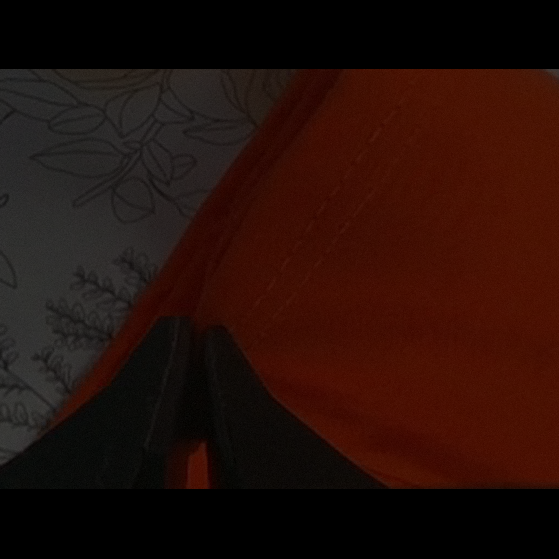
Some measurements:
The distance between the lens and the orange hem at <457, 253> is 0.169 metres.
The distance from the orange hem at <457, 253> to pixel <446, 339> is 0.019 metres.
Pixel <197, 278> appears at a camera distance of 0.170 metres.
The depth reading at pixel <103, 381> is 0.179 metres.
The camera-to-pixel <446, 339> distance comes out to 0.177 metres.
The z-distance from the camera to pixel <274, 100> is 0.164 metres.
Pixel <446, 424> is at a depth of 0.186 metres.
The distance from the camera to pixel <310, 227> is 0.163 metres.
